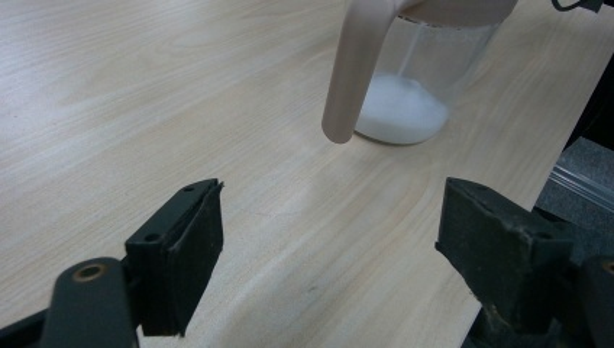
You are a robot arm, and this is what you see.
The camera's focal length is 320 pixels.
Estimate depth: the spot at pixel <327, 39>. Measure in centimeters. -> 27.0
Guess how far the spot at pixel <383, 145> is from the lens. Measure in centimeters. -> 19.6
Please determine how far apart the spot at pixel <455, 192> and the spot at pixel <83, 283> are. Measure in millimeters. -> 92
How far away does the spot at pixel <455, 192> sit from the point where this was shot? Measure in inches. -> 3.6
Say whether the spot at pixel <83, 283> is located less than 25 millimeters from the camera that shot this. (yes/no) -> No
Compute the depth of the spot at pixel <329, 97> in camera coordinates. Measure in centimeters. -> 14.7
